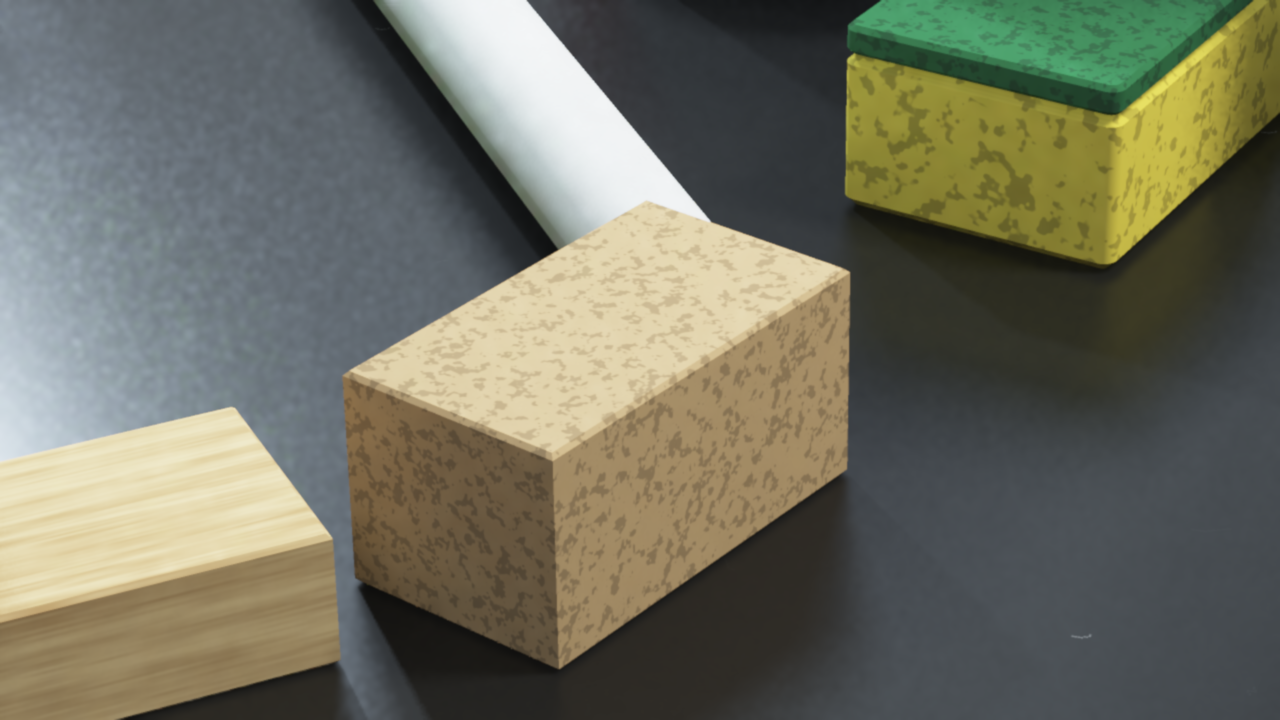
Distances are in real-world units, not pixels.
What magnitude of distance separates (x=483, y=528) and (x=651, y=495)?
0.090ft

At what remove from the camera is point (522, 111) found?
0.70 meters

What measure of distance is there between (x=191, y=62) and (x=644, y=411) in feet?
0.77

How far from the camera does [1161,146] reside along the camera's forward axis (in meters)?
0.69

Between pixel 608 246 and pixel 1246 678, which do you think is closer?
pixel 1246 678

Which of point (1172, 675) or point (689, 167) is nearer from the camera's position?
point (1172, 675)

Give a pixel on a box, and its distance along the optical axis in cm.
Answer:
(597,429), 56.0 cm

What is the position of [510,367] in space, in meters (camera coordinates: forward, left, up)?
(0.577, 0.020, -0.001)

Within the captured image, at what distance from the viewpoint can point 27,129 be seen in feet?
2.44

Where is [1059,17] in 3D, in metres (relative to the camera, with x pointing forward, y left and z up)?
(0.693, -0.079, 0.064)

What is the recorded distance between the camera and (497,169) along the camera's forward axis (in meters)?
0.73

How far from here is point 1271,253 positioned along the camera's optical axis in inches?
27.17

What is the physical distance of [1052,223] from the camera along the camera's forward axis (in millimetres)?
685

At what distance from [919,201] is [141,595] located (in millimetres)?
205

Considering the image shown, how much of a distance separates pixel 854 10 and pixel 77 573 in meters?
0.29

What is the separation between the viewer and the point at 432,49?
73.7cm

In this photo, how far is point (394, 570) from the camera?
588 mm

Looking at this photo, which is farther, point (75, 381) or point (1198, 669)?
point (75, 381)
